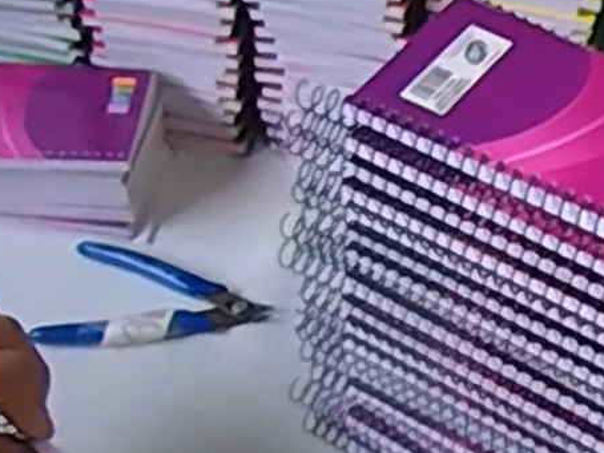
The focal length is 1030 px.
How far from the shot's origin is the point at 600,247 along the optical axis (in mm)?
326

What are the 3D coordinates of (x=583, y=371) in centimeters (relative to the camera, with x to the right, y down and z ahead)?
(10.2, 5.3, 36.8)

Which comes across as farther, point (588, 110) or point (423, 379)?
point (423, 379)

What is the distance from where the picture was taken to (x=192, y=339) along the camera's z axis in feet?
1.832

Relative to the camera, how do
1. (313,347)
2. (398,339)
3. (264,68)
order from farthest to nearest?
(264,68) > (313,347) > (398,339)

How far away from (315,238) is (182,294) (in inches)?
6.40

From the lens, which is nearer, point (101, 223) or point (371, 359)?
point (371, 359)

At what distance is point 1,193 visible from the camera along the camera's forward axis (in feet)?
1.978

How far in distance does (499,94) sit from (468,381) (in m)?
0.119

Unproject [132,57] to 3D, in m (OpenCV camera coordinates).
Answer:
(-0.099, -0.099, 0.610)

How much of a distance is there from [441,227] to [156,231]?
27.2 centimetres

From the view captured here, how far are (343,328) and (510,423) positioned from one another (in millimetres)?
84

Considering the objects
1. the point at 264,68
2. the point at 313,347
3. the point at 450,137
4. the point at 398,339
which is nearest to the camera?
the point at 450,137

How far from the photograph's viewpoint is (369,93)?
0.371 meters

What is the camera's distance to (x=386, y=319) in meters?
0.425

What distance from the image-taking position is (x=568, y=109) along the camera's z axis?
361 mm

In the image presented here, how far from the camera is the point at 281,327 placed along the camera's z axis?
0.562 m

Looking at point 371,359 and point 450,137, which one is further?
point 371,359

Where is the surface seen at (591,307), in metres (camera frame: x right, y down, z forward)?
(0.097, 0.027, 0.342)

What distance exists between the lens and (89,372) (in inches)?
21.89

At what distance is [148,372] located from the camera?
557mm

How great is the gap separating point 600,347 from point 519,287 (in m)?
0.034

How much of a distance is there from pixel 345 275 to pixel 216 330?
0.495 feet
